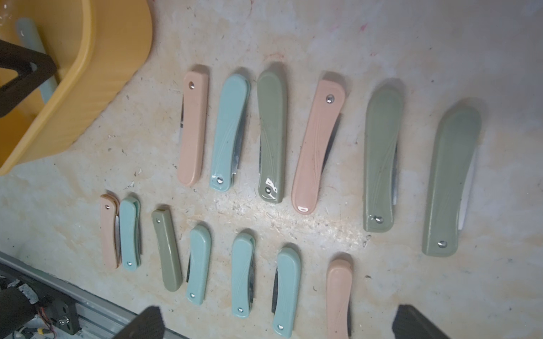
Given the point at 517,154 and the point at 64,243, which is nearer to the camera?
the point at 517,154

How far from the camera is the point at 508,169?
15.1 cm

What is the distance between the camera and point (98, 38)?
0.168 meters

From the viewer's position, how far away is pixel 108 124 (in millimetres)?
263

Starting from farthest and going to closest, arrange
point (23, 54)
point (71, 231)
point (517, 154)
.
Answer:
point (71, 231), point (23, 54), point (517, 154)

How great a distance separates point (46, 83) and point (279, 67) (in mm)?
252

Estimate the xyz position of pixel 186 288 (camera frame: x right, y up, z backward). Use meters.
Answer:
(-0.103, -0.135, -0.292)

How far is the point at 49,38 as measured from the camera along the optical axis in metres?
0.255

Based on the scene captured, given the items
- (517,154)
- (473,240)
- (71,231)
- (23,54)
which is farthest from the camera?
(71,231)

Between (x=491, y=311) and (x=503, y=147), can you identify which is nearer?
(x=503, y=147)

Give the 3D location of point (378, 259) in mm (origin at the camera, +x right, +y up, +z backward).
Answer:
(91, -72, -198)

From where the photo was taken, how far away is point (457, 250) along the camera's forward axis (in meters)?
0.175

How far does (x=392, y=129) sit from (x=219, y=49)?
0.480ft

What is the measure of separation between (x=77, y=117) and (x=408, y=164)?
0.948 feet

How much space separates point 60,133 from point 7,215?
0.923 ft

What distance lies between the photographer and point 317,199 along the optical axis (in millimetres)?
198

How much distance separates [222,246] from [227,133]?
0.380 ft

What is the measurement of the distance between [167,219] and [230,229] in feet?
0.244

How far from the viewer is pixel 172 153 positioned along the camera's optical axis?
0.802 ft

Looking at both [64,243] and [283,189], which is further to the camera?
[64,243]

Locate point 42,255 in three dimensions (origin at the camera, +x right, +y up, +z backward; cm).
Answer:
(-35.8, -12.6, -38.7)

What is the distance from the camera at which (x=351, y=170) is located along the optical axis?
18.7 cm

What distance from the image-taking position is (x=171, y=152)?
244mm
